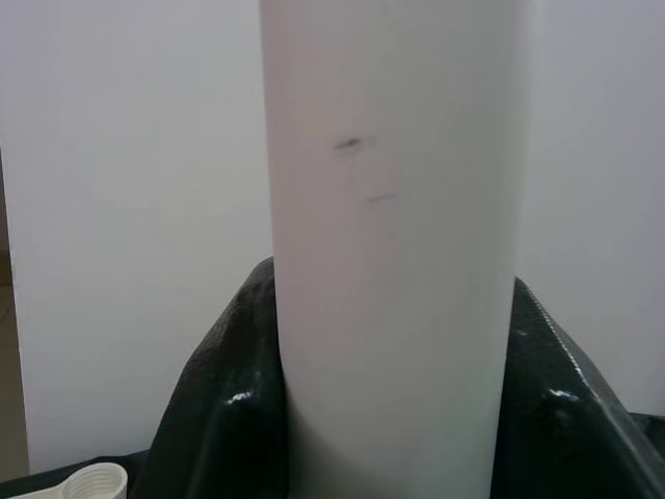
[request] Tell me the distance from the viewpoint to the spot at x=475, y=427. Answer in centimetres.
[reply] 5.9 centimetres
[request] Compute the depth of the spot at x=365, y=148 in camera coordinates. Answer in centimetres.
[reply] 5.9 centimetres
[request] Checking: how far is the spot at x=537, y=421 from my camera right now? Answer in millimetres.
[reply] 55 millimetres
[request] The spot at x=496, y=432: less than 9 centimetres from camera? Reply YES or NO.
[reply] YES
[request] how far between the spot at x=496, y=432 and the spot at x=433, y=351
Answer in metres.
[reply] 0.018 metres
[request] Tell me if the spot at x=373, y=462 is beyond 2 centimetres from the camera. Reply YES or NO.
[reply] YES
